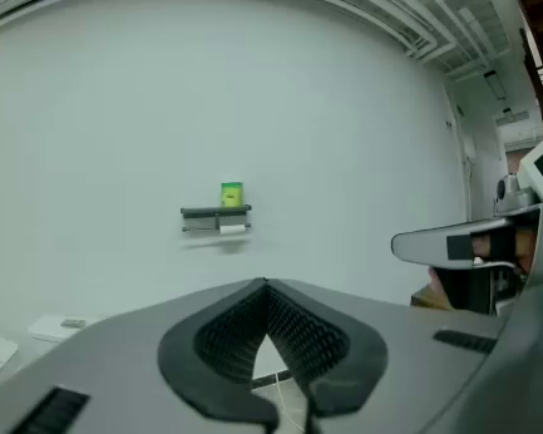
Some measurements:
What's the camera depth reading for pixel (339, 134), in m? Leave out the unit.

1.050

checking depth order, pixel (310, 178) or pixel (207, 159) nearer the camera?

pixel (207, 159)

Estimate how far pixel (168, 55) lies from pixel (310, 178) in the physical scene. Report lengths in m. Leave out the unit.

1.005

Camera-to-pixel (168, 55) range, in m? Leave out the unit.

0.684

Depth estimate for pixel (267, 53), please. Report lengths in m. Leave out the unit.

0.861

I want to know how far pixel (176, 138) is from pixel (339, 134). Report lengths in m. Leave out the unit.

0.912

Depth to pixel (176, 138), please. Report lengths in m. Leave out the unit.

0.752

